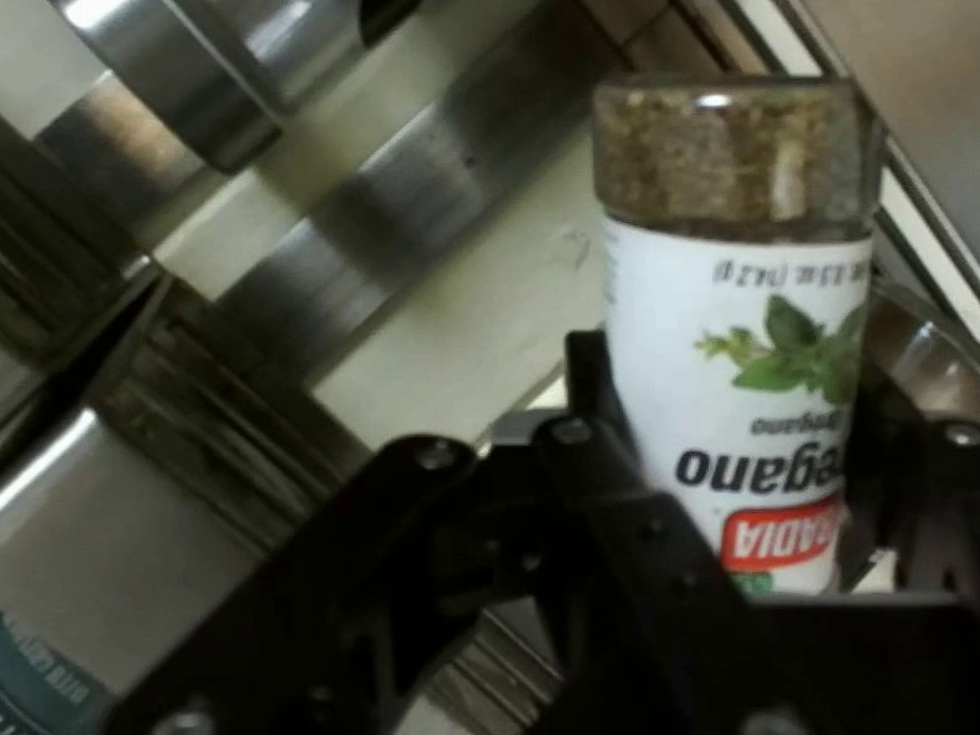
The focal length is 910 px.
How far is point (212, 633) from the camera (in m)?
0.09
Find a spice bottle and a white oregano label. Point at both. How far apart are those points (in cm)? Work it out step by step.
Spice bottle: at (735, 157), depth ~ 12.2 cm
White oregano label: at (735, 328), depth ~ 12.8 cm
Offset across the image ~ 2.3 cm
Depth offset = 12.8 - 12.2 = 0.6 cm
Total distance = sqrt(offset across the image**2 + depth offset**2) = sqrt(2.3**2 + 0.6**2) = 2.4 cm
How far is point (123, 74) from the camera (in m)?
0.13
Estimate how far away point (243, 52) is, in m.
0.14
